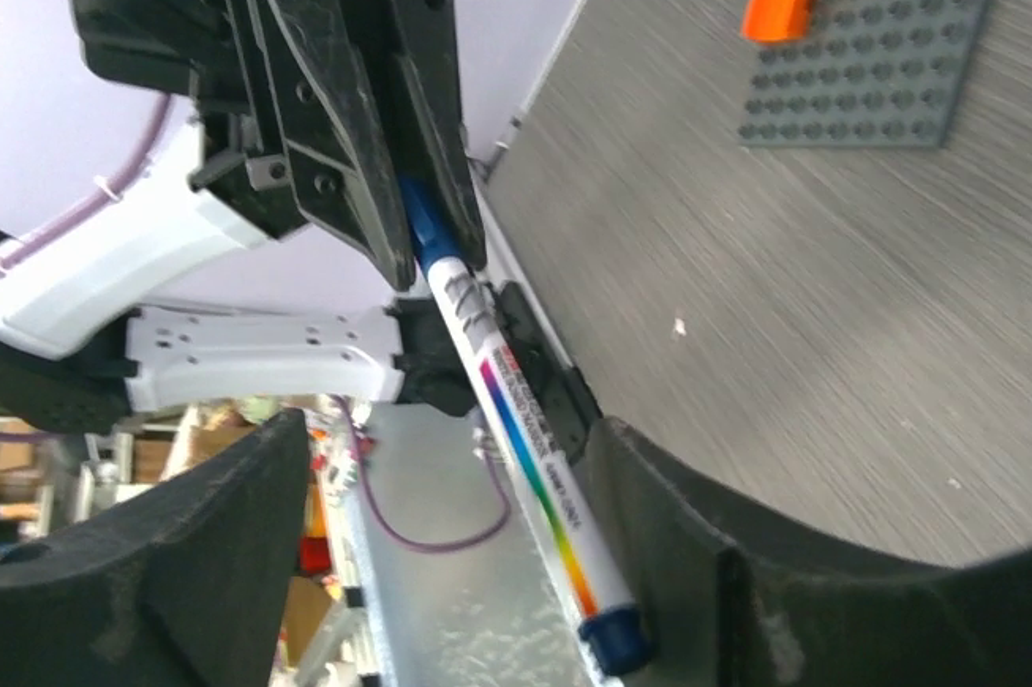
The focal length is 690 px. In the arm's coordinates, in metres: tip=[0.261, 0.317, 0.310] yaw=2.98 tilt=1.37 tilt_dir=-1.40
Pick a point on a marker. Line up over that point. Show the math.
Marker: at (598, 591)
Where the gripper would land: (1027, 483)
Offset right in the image: about 0.041 m, after correcting for the viewing angle (in raw pixels, the point is left of the landing spot)
Offset up in the image: about -0.034 m
Image right, in the arm's axes = (cos(yaw), sin(yaw)) = (cos(2.98), sin(2.98)) = (-0.987, 0.161)
Image up, in the arm's axes = (-sin(yaw), cos(yaw)) = (-0.161, -0.987)
Move = offset right * image right + offset up * image up = 0.041 * (-0.987, 0.161) + (-0.034) * (-0.161, -0.987) = (-0.035, 0.040) m
New position = tip + move = (0.261, 0.317) + (-0.035, 0.040) = (0.226, 0.357) m
Distance to move = sqrt((-0.035)^2 + 0.040^2) = 0.053 m
Already lined up (within 0.02 m)? 0.053 >= 0.02, so no
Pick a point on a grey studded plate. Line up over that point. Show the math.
Grey studded plate: at (854, 89)
Where the gripper would land: (1027, 483)
Offset right in the image: about -0.029 m
Offset up in the image: about 0.220 m
Image right, in the arm's axes = (cos(yaw), sin(yaw)) = (cos(2.98), sin(2.98)) = (-0.987, 0.161)
Image up, in the arm's axes = (-sin(yaw), cos(yaw)) = (-0.161, -0.987)
Move = offset right * image right + offset up * image up = -0.029 * (-0.987, 0.161) + 0.220 * (-0.161, -0.987) = (-0.007, -0.222) m
New position = tip + move = (0.261, 0.317) + (-0.007, -0.222) = (0.254, 0.095) m
Distance to move = sqrt((-0.007)^2 + (-0.222)^2) = 0.222 m
Already lined up (within 0.02 m)? 0.222 >= 0.02, so no
